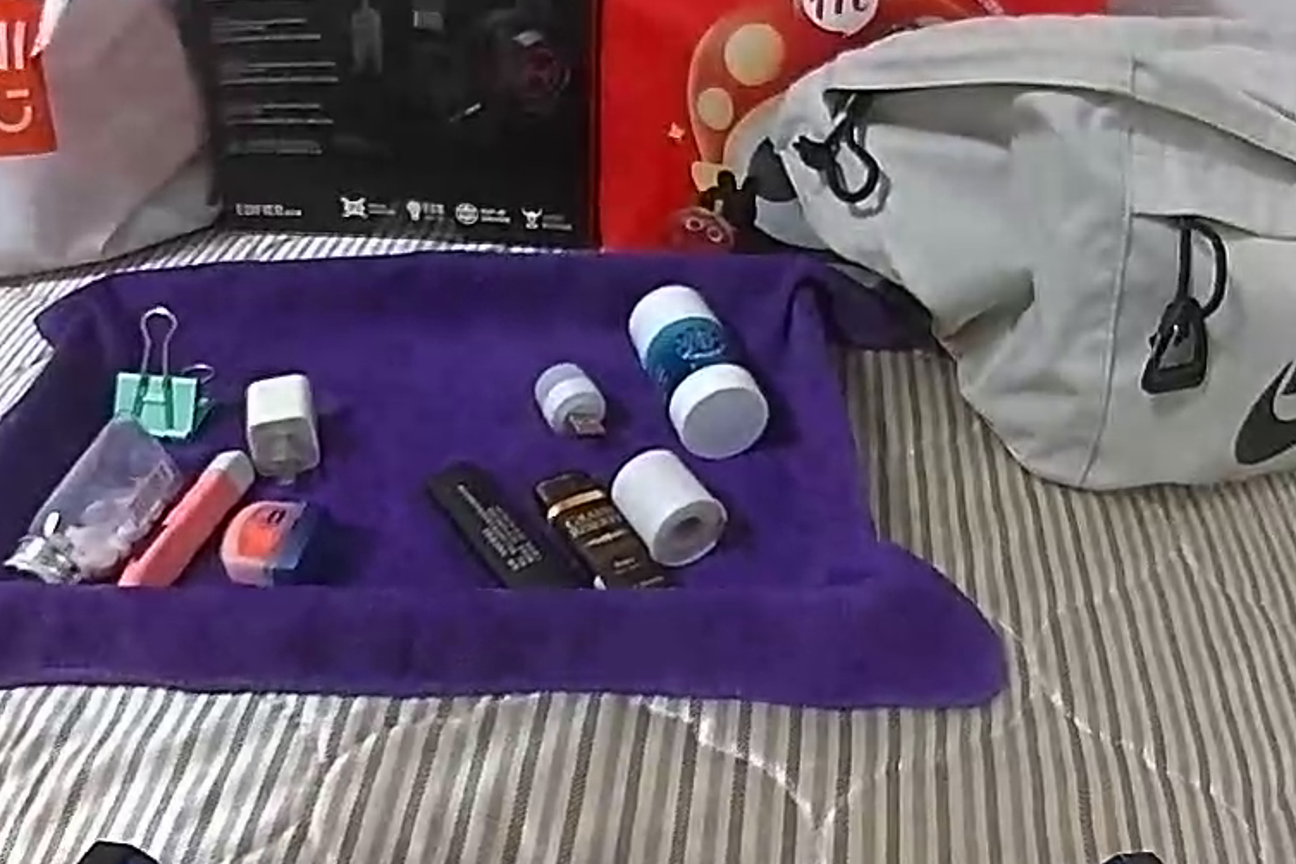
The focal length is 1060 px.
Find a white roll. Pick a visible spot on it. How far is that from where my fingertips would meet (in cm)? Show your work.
Where the fingertips would meet: pixel (635, 841), depth ≈ 12.9 cm
White roll: pixel (666, 501), depth ≈ 35.8 cm
Forward = object depth − fingertip depth = 35.8 − 12.9 = 22.9 cm
Right of the fingertips ≈ 1.3 cm
Down from the fingertips ≈ -5.3 cm
Total distance = √(forward² + right² + down²) = √(22.9² + 1.3² + (-5.3)²) = 23.5 cm
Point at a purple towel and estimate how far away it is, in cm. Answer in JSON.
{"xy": [427, 353], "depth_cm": 45.9}
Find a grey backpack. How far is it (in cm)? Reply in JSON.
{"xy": [1183, 252], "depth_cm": 33.4}
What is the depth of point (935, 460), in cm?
42.4
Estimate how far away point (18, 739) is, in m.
0.313
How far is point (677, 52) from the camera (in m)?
0.437
